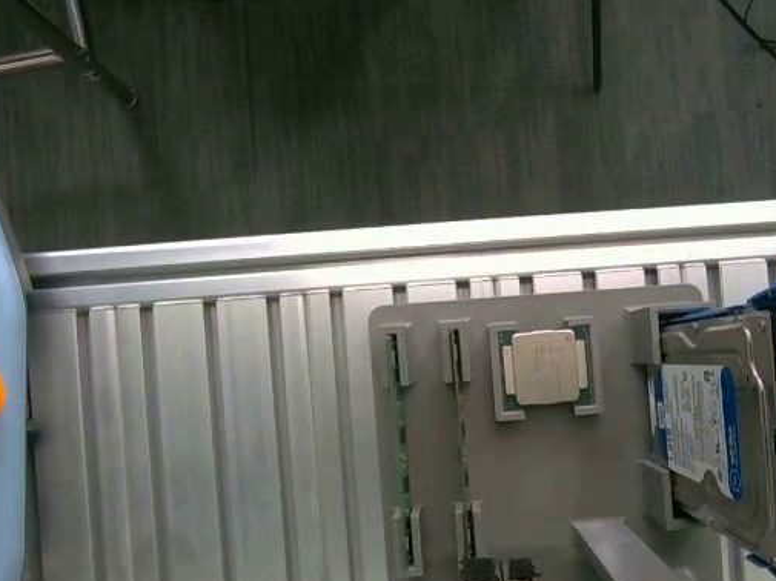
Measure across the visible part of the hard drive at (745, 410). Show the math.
True size ≈ 10.2 cm
Endpoints: (743, 307), (750, 550)
Size in the image = √((750 − 743)² + (550 − 307)²) = 243 px
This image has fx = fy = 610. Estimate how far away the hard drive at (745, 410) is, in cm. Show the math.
Distance = focal length × true size / size in the image = 610 × 10.2 / 243 = 25.6 cm
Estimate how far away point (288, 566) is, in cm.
37.4
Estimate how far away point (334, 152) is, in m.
1.23
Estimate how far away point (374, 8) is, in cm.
124.4
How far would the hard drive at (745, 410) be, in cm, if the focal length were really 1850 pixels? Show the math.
Distance = focal length × true size / size in the image = 1850 × 10.2 / 243 = 77.7 cm
